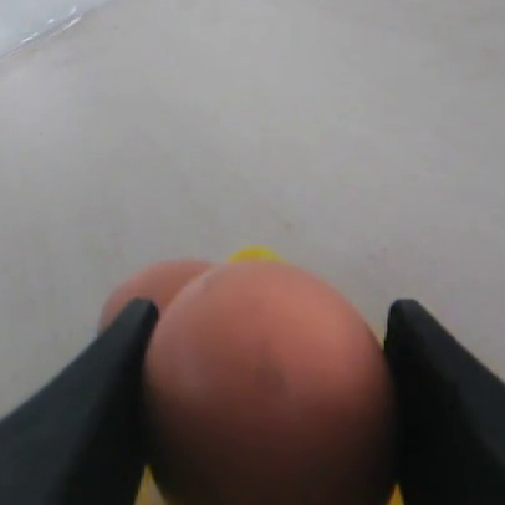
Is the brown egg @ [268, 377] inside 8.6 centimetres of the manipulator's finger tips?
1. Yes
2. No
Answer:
1
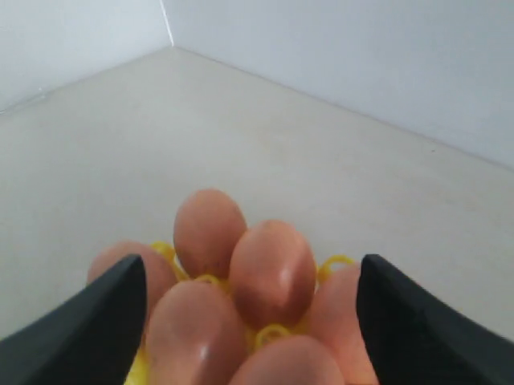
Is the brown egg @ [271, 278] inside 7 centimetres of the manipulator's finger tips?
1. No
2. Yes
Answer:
2
